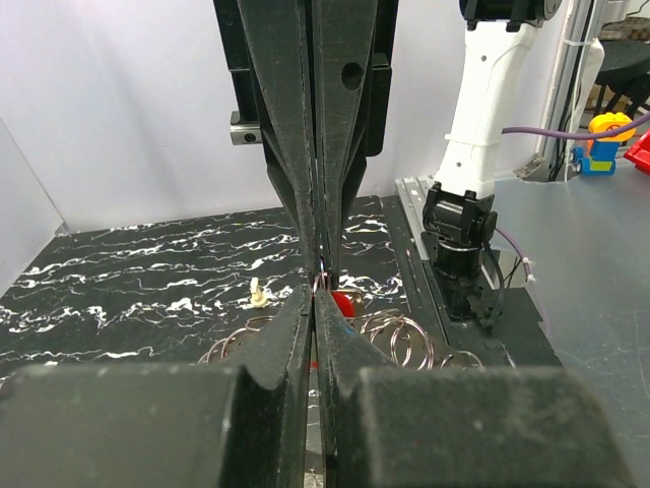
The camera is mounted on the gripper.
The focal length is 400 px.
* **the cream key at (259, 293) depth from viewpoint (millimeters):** 598
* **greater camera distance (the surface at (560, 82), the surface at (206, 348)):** surface at (560, 82)
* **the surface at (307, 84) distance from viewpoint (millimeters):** 146
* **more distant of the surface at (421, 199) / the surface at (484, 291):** surface at (421, 199)
